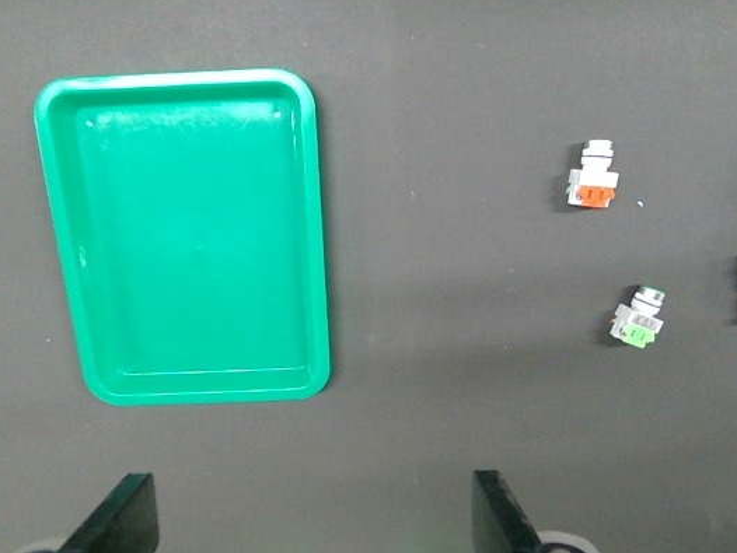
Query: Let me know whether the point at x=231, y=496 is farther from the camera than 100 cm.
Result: no
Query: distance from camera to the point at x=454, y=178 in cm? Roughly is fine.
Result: about 56 cm
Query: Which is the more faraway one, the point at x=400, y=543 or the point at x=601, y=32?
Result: the point at x=400, y=543
